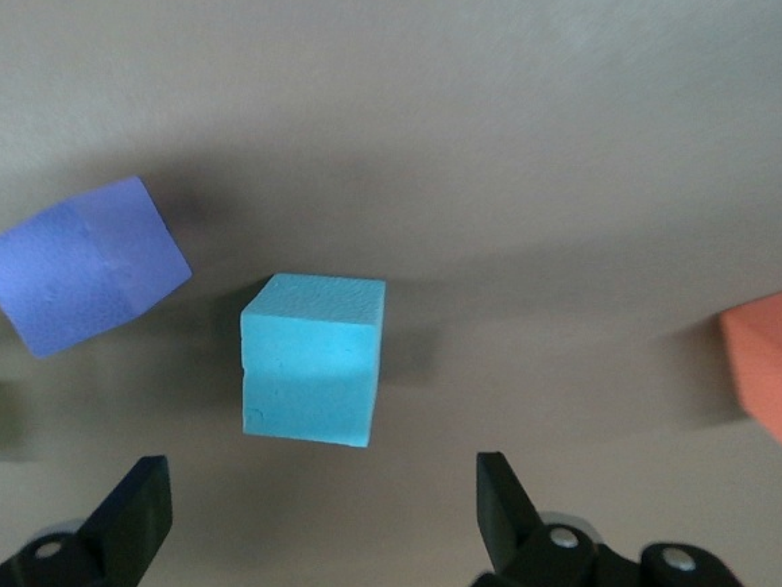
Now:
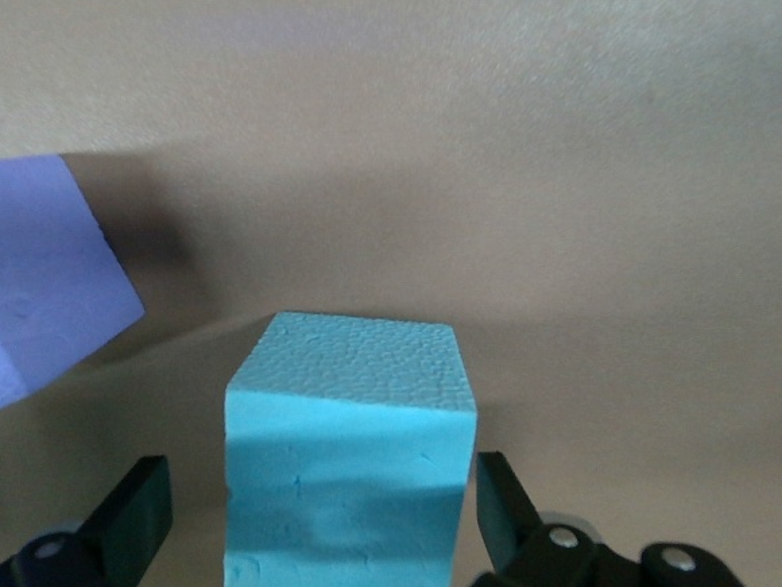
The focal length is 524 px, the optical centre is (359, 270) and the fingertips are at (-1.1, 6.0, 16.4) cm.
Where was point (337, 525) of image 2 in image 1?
[304, 390]
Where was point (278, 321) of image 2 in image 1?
[274, 279]
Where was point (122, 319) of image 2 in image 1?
[179, 278]
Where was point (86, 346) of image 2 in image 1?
[162, 292]
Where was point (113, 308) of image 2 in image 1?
[174, 271]
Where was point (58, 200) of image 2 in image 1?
[140, 206]
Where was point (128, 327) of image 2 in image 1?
[183, 283]
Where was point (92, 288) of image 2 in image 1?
[161, 259]
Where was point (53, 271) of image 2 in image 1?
[141, 250]
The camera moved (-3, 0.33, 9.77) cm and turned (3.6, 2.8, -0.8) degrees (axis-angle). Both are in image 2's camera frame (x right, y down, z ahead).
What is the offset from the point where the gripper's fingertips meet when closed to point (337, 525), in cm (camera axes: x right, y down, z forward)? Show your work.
In image 1: (304, 390)
Lens distortion: small
Without the rotation = (304, 390) rotated by (-3.6, -2.8, 0.8) degrees = (275, 425)
Shift in y = 425 - 525 = -100 px
Pixels from centre = 425 - 270 = 155 px
Depth = (focal length * move down - pixels from centre * move ahead) / shift = (524 * 0.33 - 155 * 9.77) / (-100) = (172.92 - 1514.35) / (-100) = -1341.43 / (-100) = 13.4 cm
Right of the camera = (x - centre x) * depth / focal length = (337 - 359) * 13.4 / 524 = -0.6 cm
Down from the camera = (y - centre y) * depth / focal length = (525 - 270) * 13.4 / 524 = 6.5 cm
Offset = (right, down, depth) - fingertips = (-0.6, 6.5, 13.4) - (-1.1, 6.0, 16.4) = (0.5, 0.5, -3.0) cm
Is that point where the fingertips would close? maybe
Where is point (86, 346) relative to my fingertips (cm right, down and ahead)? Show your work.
In image 1: (162, 292)
Lens distortion: small
Without the rotation = (162, 292) rotated by (-3.6, -2.8, 0.8) degrees = (131, 323)
Shift in x = 131 - 86 = 45 px
Pixels from centre = 131 - 359 = -228 px
Depth = (focal length * move right - pixels from centre * move ahead) / shift = (524 * (-3) - (-228) * 9.77) / 45 = (-1572 - (-2227.56)) / 45 = 655.56 / 45 = 14.6 cm
Right of the camera = (x - centre x) * depth / focal length = (86 - 359) * 14.6 / 524 = -7.6 cm
Down from the camera = (y - centre y) * depth / focal length = (346 - 270) * 14.6 / 524 = 2.1 cm
Offset = (right, down, depth) - fingertips = (-7.6, 2.1, 14.6) - (-1.1, 6.0, 16.4) = (-6.5, -3.9, -1.8) cm
Is that point where the fingertips would close? no
